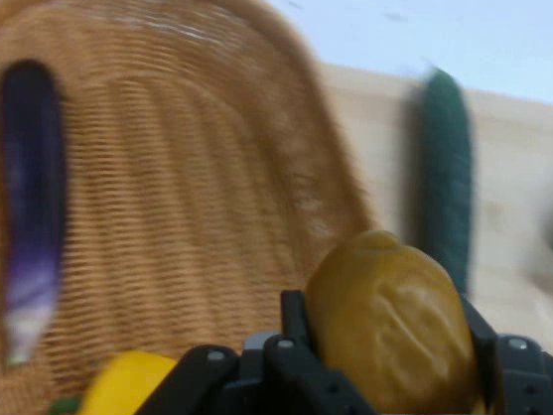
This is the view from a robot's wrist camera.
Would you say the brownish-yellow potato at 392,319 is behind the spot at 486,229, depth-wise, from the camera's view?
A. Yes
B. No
B
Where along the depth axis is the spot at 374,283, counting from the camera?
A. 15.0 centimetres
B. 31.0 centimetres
A
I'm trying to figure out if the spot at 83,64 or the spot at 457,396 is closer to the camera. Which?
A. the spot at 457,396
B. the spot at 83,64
A
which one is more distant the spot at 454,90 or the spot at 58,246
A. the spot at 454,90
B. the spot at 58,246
A
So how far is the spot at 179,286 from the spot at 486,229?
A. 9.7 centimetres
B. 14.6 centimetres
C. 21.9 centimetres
C
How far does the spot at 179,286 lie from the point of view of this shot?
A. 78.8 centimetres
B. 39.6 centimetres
B
